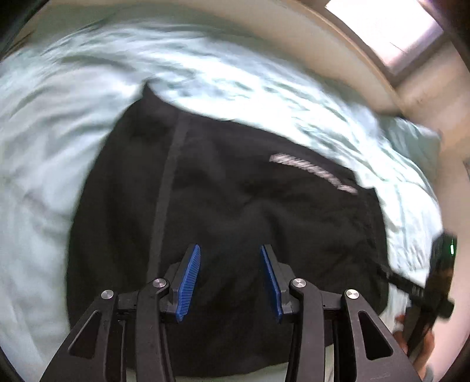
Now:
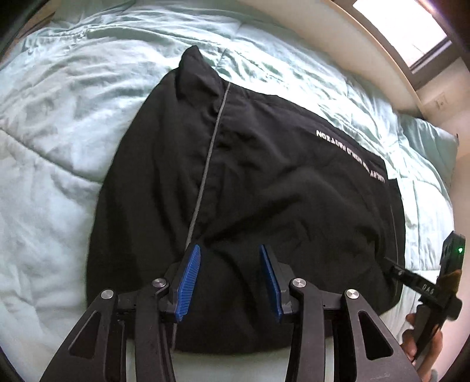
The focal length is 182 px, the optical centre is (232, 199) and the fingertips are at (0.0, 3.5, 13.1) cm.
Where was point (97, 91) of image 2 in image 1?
[65, 128]
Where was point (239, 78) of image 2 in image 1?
[203, 101]
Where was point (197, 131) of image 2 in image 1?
[154, 169]
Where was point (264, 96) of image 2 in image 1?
[222, 124]
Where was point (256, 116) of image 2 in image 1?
[213, 147]
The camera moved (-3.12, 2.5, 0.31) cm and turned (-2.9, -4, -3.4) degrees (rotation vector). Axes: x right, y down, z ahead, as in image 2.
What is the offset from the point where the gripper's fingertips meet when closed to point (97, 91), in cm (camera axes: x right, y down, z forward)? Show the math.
Match in image 1: (65, 128)
Lens distortion: too large to triangulate
Depth by eye ≈ 16.3 cm
Right of the camera ≈ -18.3 cm
Down from the camera ≈ -14.6 cm
Offset = (right, down, depth) - fingertips = (-18.3, -14.6, 16.3) - (0.0, 3.5, 13.1) = (-18.3, -18.1, 3.2) cm
Between the fingers? no
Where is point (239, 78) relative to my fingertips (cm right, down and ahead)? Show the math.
Match in image 1: (203, 101)
Lens distortion: too large to triangulate
Depth by eye ≈ 25.6 cm
Right of the camera ≈ 1.2 cm
Down from the camera ≈ -20.1 cm
Offset = (right, down, depth) - fingertips = (1.2, -20.1, 25.6) - (0.0, 3.5, 13.1) = (1.2, -23.6, 12.5) cm
Between the fingers? no
